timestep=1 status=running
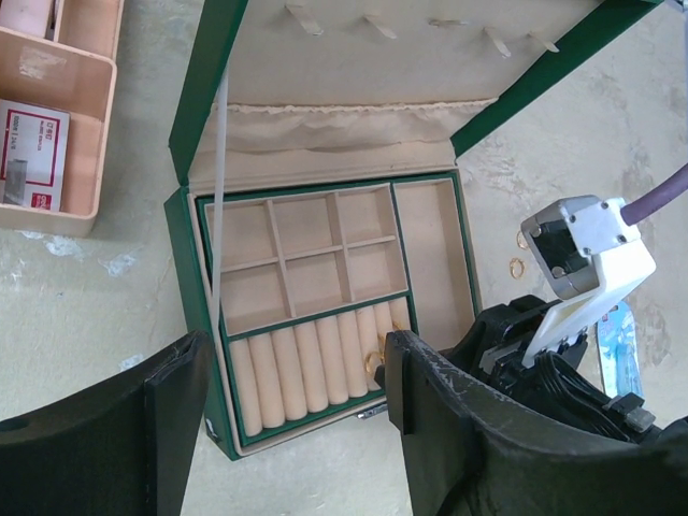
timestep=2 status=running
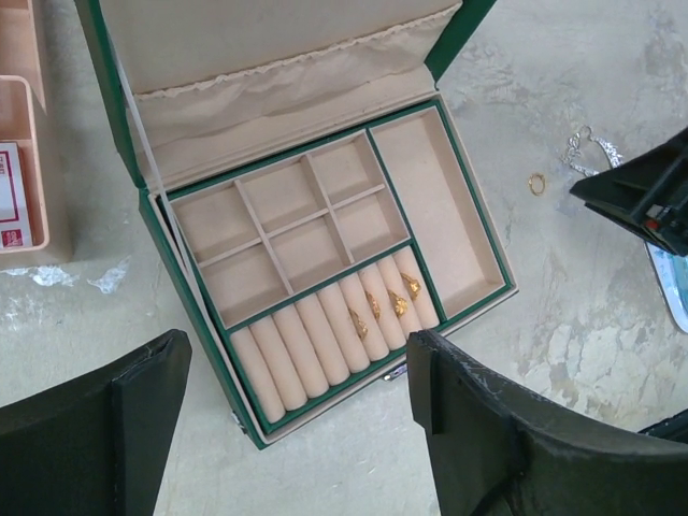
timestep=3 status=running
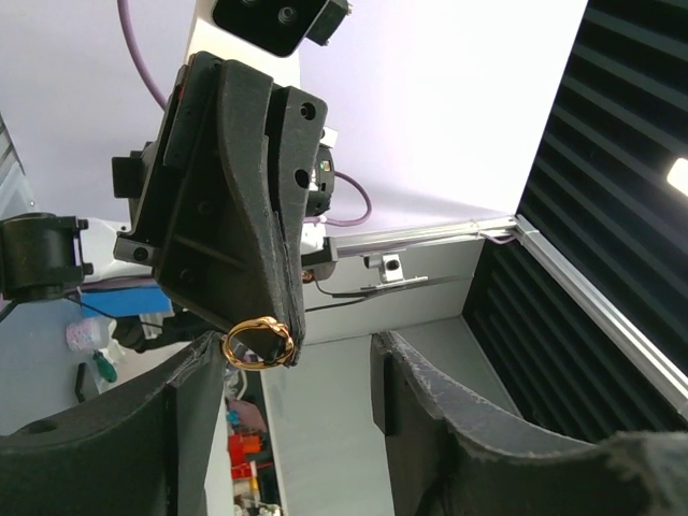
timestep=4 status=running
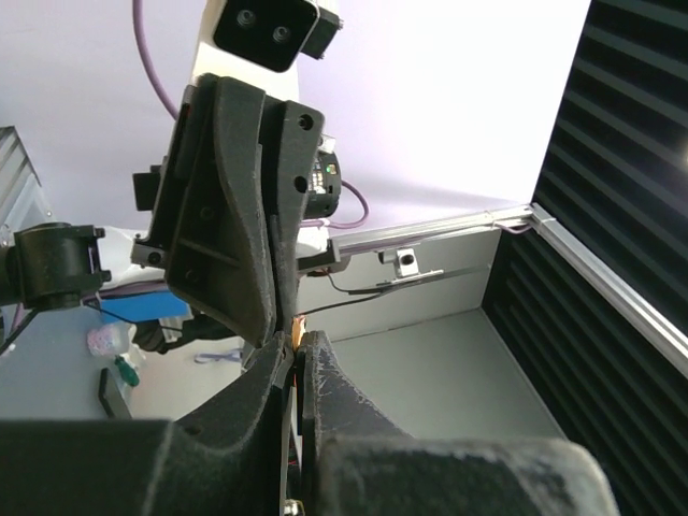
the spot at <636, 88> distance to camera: 239 cm
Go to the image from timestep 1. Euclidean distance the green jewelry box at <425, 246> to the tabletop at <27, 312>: 29 cm
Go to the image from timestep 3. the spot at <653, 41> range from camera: 222 cm
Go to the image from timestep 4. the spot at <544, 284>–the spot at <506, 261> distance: 38 cm
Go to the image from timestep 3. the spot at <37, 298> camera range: 45 cm
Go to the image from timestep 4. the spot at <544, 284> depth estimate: 323 cm
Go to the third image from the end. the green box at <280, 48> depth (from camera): 24 cm
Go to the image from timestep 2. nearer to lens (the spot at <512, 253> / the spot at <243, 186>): the spot at <243, 186>
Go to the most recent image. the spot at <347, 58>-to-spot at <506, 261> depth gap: 284 cm
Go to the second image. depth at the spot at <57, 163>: 28 cm
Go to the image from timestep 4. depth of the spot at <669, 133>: 228 cm
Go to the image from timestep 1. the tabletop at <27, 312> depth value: 28 cm
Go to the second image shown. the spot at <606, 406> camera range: 48 cm
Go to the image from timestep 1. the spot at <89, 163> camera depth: 29 cm
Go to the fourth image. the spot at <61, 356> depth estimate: 69 cm
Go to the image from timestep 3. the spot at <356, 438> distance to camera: 313 cm
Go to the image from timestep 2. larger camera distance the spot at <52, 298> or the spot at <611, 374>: the spot at <611, 374>
